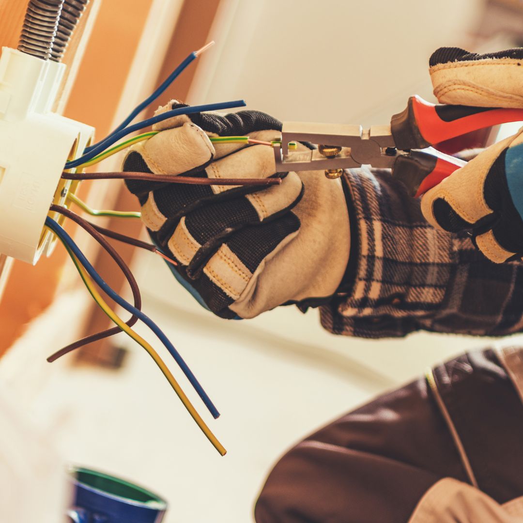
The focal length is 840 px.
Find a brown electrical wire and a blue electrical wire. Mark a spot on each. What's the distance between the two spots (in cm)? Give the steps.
Brown electrical wire: at (171, 177), depth ≈ 42.5 cm
Blue electrical wire: at (131, 311), depth ≈ 42.2 cm
Difference in the image plane ≈ 7.0 cm
Depth difference = 42.5 − 42.2 = 0.3 cm
Distance = √(difference in the image plane² + depth difference²) = √(7.0² + 0.3²) = 7.0 cm
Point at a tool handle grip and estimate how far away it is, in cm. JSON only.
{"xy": [424, 170], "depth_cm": 44.8}
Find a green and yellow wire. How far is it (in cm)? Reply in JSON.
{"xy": [148, 350], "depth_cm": 42.0}
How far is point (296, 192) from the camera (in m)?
0.471
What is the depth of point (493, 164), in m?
0.421
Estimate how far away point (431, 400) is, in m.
0.576
